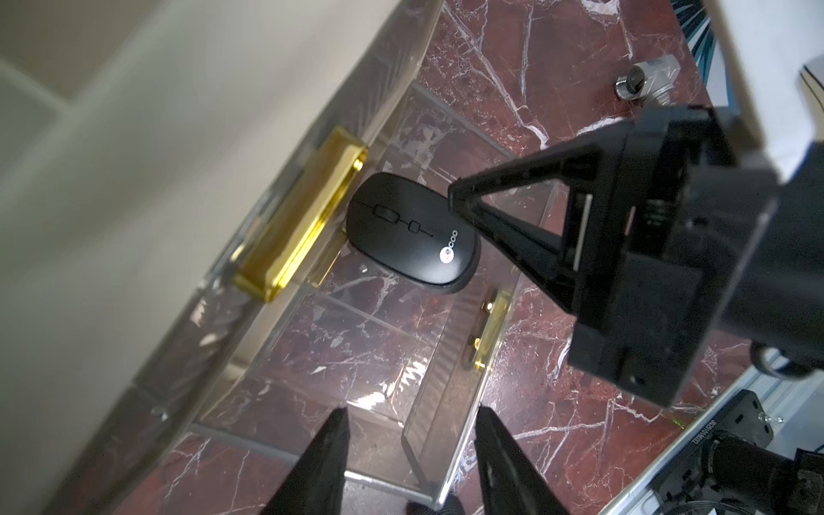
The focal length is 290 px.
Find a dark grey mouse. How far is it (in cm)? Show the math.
Location: (404, 229)
Edge pixels: (352, 197), (477, 265)
Size in the image = √((477 − 352)² + (265 − 197)²) = 142 px
True size ≈ 9.0 cm
Depth = focal length × true size ÷ size in the image = 290 × 9.0 ÷ 142 = 18.4 cm
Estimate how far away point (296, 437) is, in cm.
26.3
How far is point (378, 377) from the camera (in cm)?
28.4
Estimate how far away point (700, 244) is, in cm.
6.3
